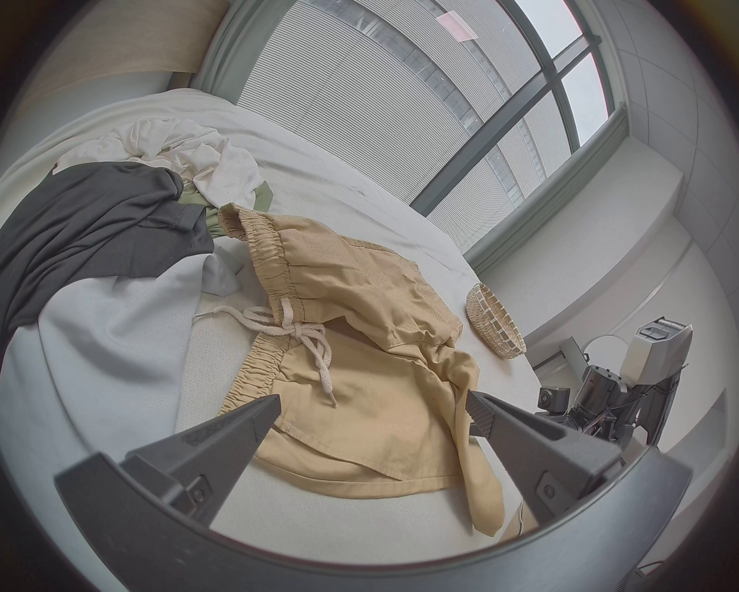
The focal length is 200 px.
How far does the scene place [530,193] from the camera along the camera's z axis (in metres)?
1.34

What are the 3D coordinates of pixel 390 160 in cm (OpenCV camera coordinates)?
(14.8, -87.4, 113.6)

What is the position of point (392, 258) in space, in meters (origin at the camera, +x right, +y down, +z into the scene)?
(0.055, -0.087, 0.454)

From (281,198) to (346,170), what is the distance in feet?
1.98

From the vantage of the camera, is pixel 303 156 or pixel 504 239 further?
pixel 504 239

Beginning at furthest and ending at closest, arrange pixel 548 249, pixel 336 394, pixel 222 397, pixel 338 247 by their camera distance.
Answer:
pixel 548 249
pixel 338 247
pixel 336 394
pixel 222 397

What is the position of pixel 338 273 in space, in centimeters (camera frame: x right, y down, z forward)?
(-2.7, -2.1, 18.0)

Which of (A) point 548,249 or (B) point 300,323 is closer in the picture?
(B) point 300,323

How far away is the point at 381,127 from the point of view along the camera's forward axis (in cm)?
96.1

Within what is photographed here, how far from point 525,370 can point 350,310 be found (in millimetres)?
890

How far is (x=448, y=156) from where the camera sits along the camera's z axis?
1.17 m

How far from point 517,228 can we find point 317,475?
6.882 ft

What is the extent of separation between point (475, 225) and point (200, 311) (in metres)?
1.88

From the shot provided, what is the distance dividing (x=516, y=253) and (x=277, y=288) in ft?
7.21

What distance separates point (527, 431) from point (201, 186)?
352mm

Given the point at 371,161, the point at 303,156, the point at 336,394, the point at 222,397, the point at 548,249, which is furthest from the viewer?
the point at 548,249

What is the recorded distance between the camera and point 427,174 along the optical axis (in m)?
1.26

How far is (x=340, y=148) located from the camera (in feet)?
3.29

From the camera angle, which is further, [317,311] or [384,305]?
[384,305]

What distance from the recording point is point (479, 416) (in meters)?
0.08

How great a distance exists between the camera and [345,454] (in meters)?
0.14

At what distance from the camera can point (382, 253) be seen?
443 millimetres

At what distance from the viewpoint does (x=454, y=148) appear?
113.2 cm
